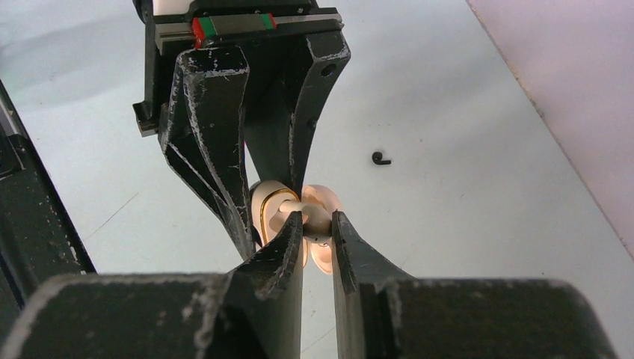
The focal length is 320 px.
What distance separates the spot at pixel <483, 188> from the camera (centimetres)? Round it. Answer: Roughly 50 cm
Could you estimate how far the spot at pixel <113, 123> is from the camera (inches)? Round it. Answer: Roughly 15 in
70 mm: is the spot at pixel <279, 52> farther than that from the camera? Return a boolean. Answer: True
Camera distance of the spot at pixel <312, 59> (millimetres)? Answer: Roughly 126 mm
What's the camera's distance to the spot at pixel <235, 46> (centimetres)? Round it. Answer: Roughly 11 cm
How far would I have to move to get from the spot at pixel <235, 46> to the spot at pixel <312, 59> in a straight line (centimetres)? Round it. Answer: Roughly 3 cm
